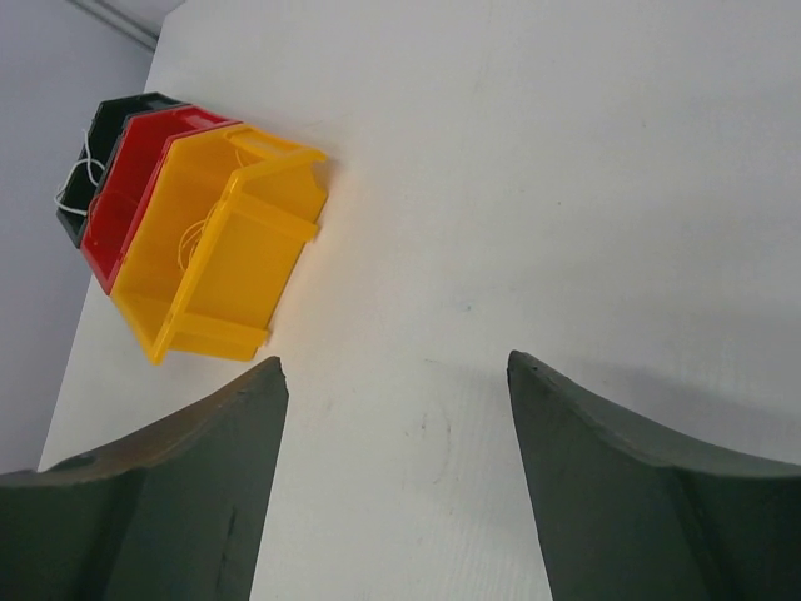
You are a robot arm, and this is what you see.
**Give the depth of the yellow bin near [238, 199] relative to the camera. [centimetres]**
Roughly 31.2 cm

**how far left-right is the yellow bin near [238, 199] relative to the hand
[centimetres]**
10.4 cm left

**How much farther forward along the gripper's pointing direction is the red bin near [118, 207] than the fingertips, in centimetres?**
Roughly 29.7 cm

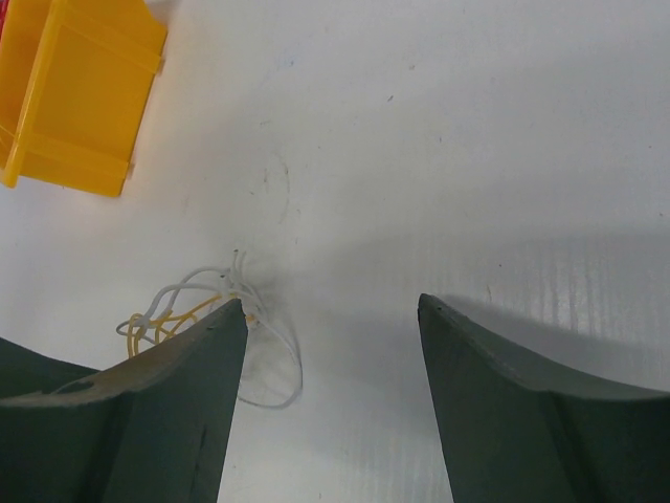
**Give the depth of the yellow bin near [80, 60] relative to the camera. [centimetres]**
Roughly 28.6 cm

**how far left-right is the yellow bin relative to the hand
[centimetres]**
18.0 cm left

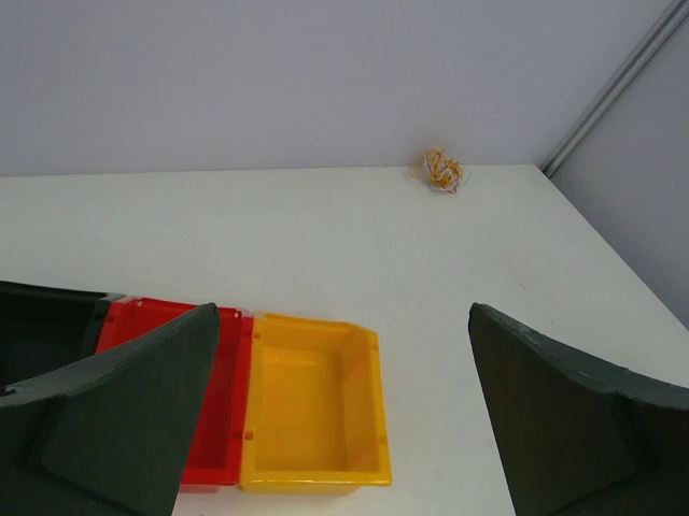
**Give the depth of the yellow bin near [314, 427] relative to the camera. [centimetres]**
Roughly 41.8 cm

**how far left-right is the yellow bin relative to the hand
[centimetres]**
3.1 cm left

